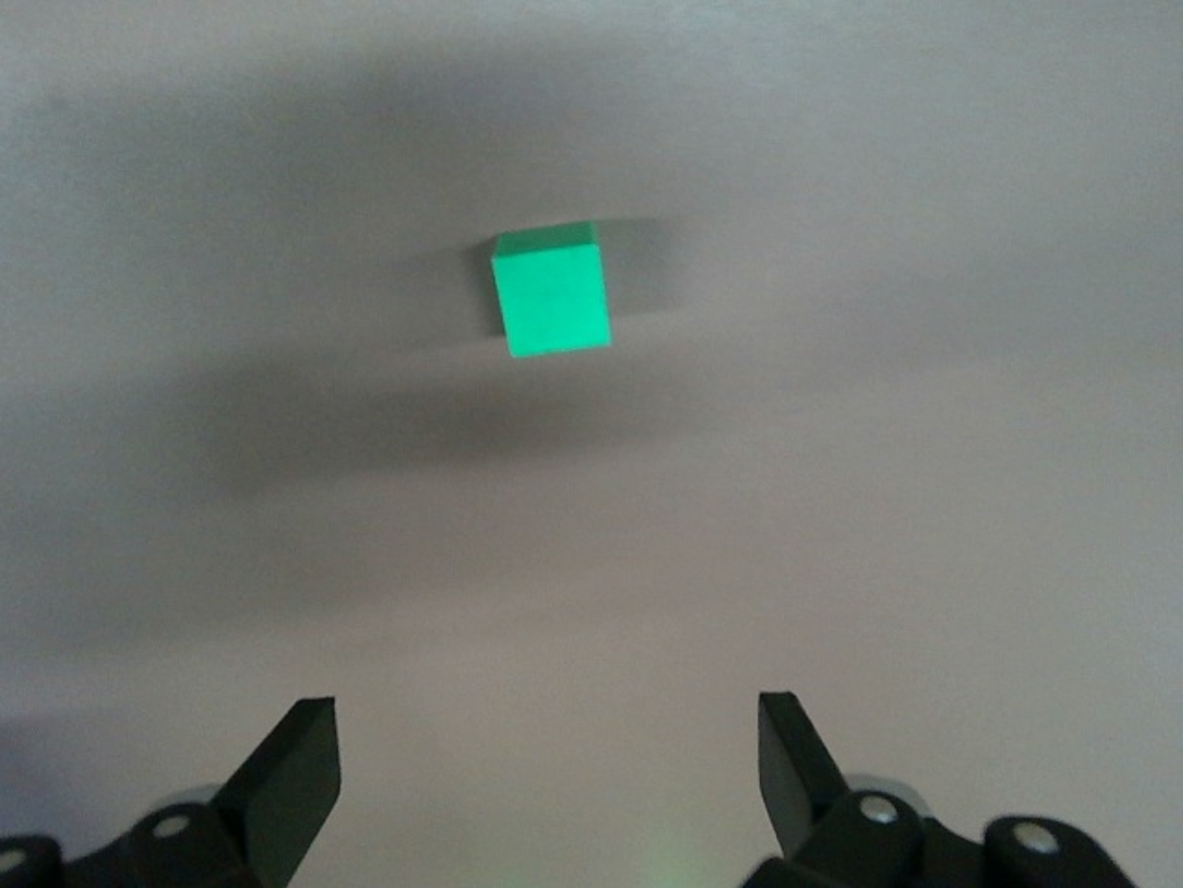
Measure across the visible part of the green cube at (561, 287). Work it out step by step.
Physical size ≈ 3.5 cm
Opposite edges: (499, 297), (603, 282)
Size in pixels = √((603 - 499)² + (297 - 282)²) = 105 px
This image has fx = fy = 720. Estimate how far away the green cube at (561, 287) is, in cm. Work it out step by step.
Depth = focal length · physical size / size in pixels = 720 · 3.5 / 105 = 24.0 cm
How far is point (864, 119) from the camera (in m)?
0.244
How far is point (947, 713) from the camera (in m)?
0.395
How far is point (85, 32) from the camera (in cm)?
22.4
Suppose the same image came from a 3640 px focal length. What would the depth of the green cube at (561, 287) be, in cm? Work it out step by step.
Depth = focal length · physical size / size in pixels = 3640 · 3.5 / 105 = 121.3 cm
